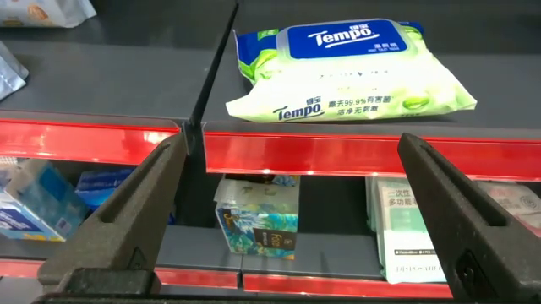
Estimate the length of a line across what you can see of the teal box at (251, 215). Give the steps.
Physical span ≈ 13.2 cm
Opposite edges: (216, 214), (297, 218)
Apparent span = √((297 - 216)² + (218 - 214)²) = 81 px
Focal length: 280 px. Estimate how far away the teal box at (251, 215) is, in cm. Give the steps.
Depth = focal length × physical span / apparent span = 280 × 13.2 / 81 = 45.6 cm
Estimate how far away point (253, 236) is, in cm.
50.7
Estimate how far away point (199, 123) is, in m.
0.265
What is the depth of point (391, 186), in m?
0.569
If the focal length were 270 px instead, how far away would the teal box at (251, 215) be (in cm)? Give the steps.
Depth = focal length × physical span / apparent span = 270 × 13.2 / 81 = 44.0 cm
